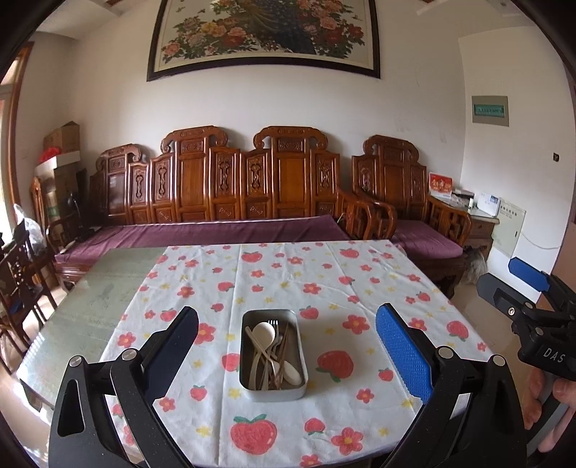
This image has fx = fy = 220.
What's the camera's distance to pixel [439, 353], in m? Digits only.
0.06
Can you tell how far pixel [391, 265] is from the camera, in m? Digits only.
0.78
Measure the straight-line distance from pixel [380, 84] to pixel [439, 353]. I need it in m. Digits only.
1.92
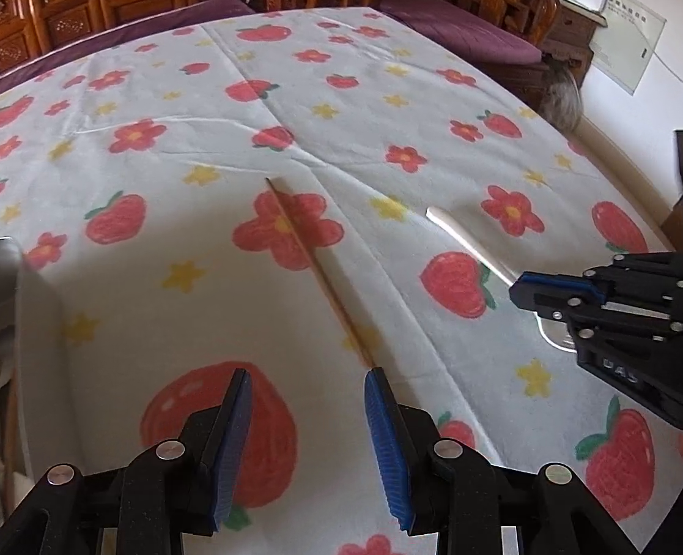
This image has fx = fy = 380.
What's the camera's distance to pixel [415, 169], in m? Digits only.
0.30
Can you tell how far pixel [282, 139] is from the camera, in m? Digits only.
0.30
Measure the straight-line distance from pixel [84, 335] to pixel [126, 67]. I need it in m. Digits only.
0.39
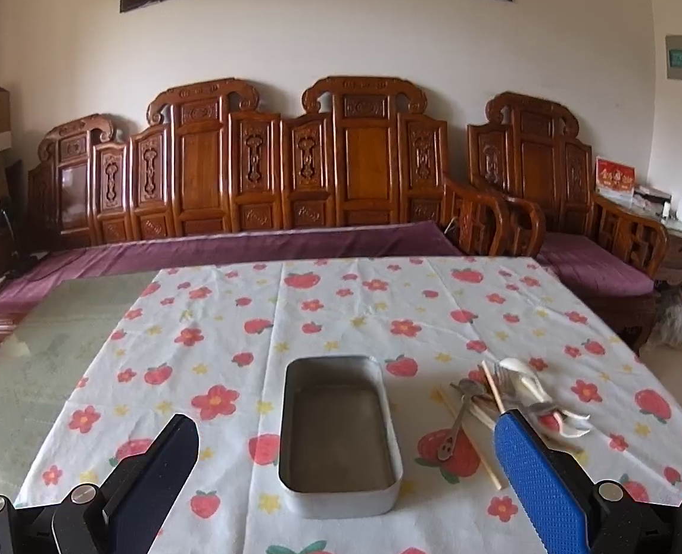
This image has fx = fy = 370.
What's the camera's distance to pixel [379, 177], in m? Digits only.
1.50
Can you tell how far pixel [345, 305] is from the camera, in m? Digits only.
0.71
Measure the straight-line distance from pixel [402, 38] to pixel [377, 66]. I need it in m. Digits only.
0.18
